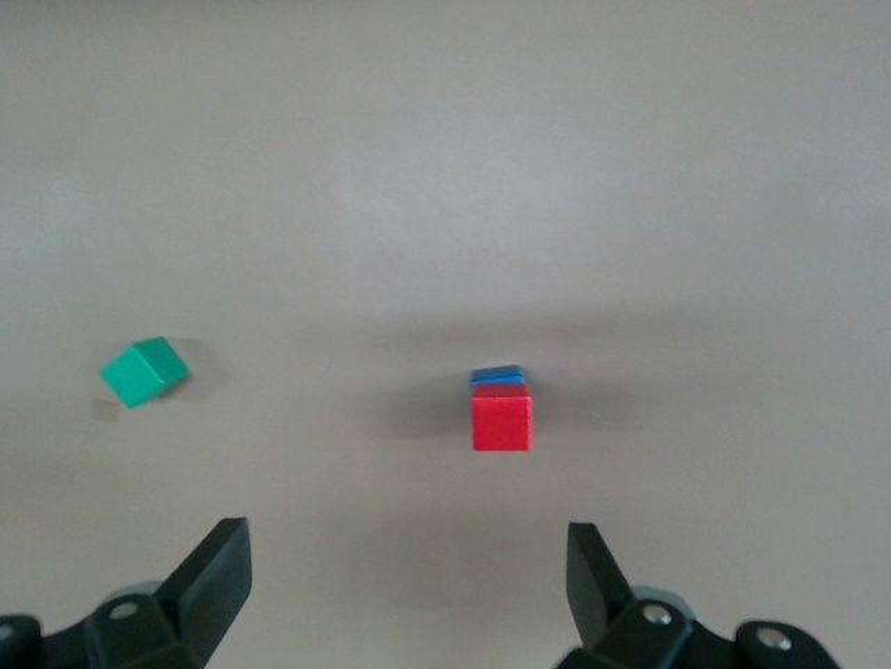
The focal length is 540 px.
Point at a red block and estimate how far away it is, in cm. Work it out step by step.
Location: (499, 407)
Edges: (501, 385), (501, 450)
Size in pixels = 450 - 385 = 65 px
True size ≈ 5.6 cm
Depth = focal length × true size / size in pixels = 540 × 5.6 / 65 = 46.5 cm
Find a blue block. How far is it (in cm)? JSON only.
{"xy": [493, 375], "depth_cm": 51.7}
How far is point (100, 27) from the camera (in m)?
0.520
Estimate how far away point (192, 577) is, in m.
0.119
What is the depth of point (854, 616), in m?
0.567
